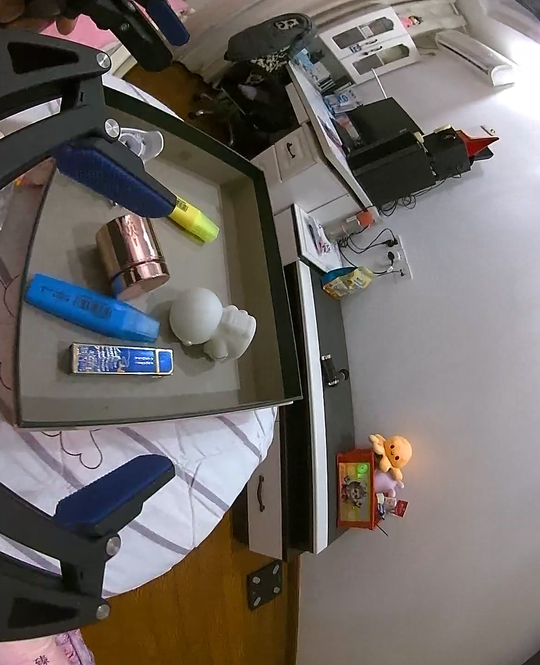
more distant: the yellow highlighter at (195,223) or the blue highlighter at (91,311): The yellow highlighter
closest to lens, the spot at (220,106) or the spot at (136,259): The spot at (136,259)
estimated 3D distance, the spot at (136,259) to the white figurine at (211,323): 8 cm
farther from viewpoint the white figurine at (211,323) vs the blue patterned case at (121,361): The white figurine
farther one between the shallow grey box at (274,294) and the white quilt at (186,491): The shallow grey box
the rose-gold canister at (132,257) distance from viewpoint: 17 cm
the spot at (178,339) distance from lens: 22 cm
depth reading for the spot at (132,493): 7 cm
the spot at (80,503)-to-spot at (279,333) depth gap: 23 cm
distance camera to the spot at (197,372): 24 cm
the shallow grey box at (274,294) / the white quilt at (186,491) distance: 21 cm
